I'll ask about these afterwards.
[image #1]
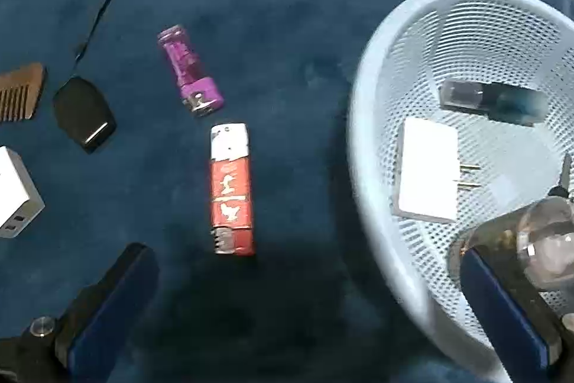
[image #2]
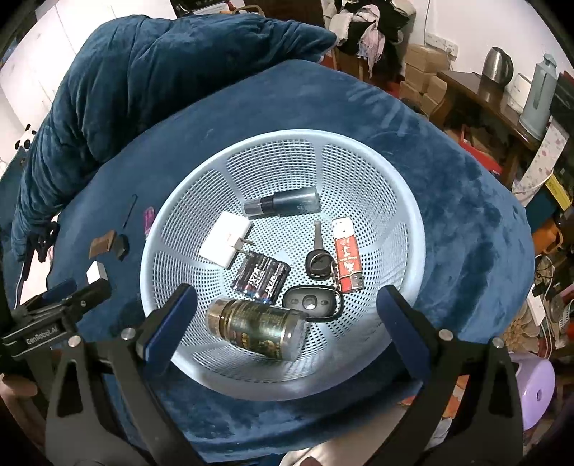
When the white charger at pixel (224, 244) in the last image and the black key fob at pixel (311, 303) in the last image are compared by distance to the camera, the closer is the black key fob.
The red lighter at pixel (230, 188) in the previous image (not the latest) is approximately 1.0 inches in width.
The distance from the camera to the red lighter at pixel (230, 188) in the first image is 8.3 inches.
